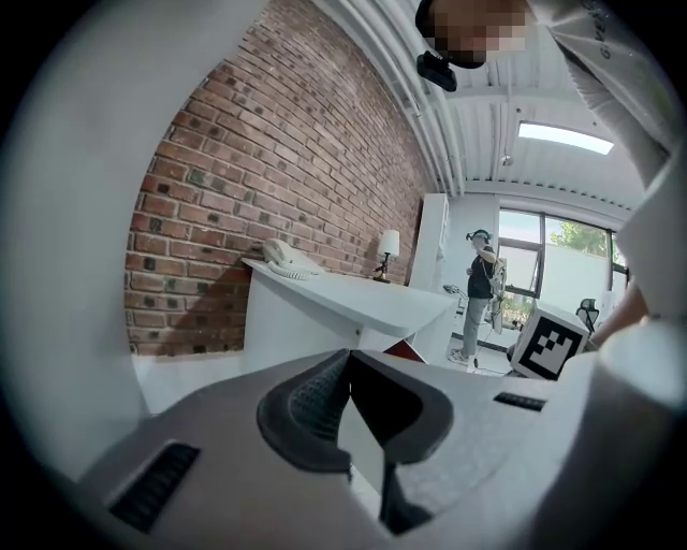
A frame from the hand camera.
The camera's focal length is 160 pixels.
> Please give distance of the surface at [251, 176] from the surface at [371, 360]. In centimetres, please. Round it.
67 cm
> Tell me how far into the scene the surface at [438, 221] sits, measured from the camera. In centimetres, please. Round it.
165 cm
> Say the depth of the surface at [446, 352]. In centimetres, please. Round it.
173 cm
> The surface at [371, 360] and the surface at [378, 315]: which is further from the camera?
The surface at [378, 315]
